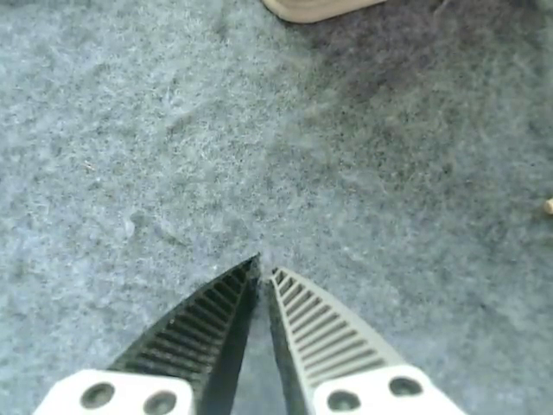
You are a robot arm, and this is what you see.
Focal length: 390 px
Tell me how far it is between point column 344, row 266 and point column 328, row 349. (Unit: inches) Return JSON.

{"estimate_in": 1.9}

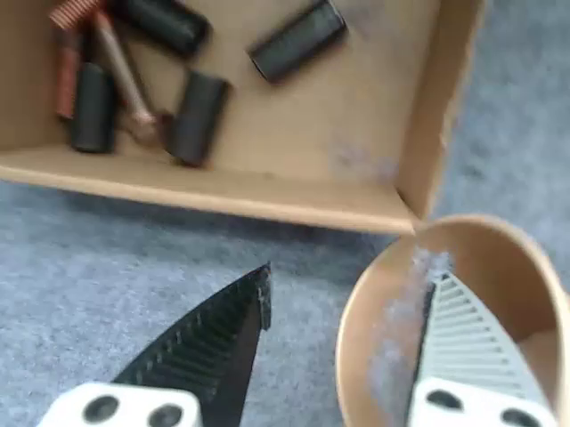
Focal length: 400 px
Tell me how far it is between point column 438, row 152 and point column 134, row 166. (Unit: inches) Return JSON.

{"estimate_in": 4.3}

